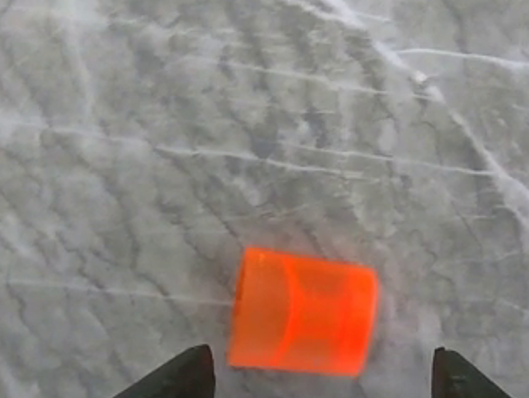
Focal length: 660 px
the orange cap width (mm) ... 32
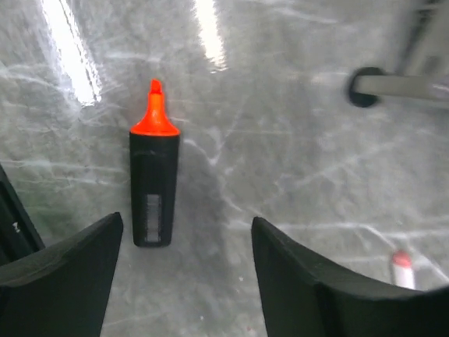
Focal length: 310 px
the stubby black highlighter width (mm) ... 26
